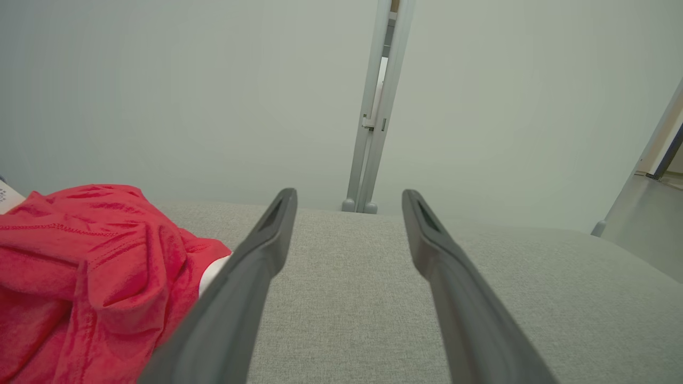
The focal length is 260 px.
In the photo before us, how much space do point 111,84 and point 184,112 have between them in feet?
0.578

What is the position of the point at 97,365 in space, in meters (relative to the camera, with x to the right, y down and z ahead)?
(-0.180, 0.136, 0.179)

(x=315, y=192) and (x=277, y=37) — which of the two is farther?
(x=315, y=192)

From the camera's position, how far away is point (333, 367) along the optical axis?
0.219 m

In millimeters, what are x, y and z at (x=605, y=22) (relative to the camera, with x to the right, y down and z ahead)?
(711, -431, 658)

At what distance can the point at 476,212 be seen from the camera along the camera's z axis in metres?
0.862

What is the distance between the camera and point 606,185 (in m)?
0.874

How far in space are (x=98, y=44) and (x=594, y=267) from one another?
1106mm

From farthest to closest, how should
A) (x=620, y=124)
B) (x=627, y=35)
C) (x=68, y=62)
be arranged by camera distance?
(x=620, y=124) → (x=627, y=35) → (x=68, y=62)

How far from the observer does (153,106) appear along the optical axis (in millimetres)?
643

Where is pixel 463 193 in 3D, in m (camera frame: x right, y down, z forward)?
(0.386, 0.034, 0.825)

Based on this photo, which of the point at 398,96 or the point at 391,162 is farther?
the point at 391,162

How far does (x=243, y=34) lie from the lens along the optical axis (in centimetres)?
60.2

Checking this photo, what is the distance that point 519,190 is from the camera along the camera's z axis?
842 millimetres

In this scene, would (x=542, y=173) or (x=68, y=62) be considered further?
(x=542, y=173)

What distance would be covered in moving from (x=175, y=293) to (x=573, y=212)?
1.191 metres

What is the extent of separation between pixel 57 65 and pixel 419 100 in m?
0.890

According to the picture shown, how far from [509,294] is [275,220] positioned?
36.4 centimetres

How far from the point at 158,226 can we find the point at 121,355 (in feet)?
0.326

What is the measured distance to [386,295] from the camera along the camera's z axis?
298 millimetres

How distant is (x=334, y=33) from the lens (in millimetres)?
621

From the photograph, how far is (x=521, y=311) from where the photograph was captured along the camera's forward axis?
0.303m

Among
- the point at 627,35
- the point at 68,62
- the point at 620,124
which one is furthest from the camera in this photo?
the point at 620,124
